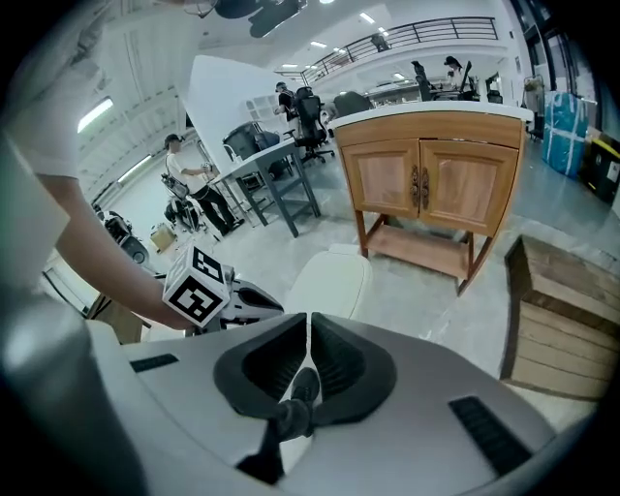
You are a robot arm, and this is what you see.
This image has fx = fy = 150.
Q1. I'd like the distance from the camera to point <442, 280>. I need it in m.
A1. 0.622 m, roughly.

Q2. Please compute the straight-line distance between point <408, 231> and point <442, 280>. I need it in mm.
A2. My estimate is 342 mm.

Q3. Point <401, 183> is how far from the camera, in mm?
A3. I'd estimate 427 mm.

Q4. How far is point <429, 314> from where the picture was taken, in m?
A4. Around 0.545 m.

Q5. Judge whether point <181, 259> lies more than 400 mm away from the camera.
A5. no

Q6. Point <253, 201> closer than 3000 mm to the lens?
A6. yes

